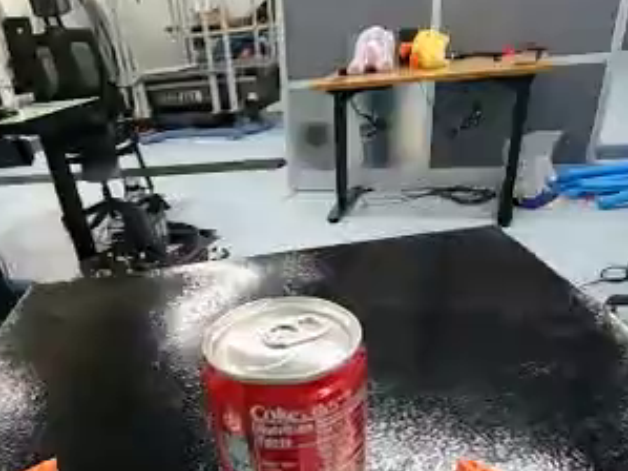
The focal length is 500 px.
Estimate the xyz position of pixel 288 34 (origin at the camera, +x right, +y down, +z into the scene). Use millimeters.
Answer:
(-164, -1094, 3208)

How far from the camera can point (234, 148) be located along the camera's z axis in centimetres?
497.6

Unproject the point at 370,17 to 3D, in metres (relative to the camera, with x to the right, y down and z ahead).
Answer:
(0.276, -1.104, 3.066)

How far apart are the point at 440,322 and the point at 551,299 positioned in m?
0.086

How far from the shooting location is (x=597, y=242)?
2468mm

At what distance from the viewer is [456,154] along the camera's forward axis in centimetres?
317.1

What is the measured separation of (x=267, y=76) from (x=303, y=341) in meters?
5.915

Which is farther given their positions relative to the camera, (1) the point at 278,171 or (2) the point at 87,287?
(1) the point at 278,171

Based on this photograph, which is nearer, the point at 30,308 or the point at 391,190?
the point at 30,308

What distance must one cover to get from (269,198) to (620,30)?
6.526 feet

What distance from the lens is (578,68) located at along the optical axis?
2.994 meters

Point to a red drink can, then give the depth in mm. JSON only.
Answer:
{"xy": [286, 438], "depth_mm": 153}

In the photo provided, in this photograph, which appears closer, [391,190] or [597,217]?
[597,217]

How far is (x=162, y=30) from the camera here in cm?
642.6

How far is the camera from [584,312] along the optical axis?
0.374 meters

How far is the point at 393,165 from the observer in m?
3.288

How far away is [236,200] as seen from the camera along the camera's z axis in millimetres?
3515

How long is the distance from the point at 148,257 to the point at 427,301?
6.901ft
